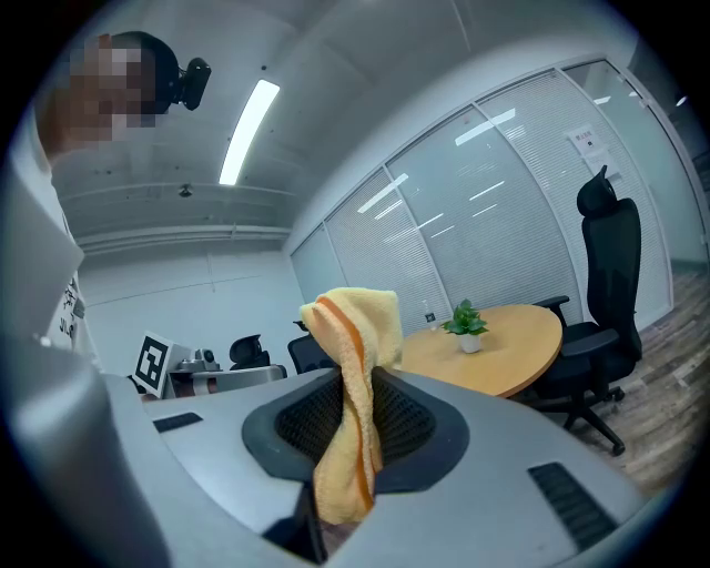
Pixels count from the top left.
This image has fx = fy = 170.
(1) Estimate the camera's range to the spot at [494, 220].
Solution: The spot at [494, 220] sits 1.06 meters from the camera.
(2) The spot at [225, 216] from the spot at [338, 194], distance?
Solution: The straight-line distance between the spot at [225, 216] and the spot at [338, 194] is 2.14 meters.
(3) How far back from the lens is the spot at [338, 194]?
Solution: The spot at [338, 194] has a depth from the camera of 2.03 meters.
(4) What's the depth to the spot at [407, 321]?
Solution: The spot at [407, 321] sits 1.67 meters from the camera.
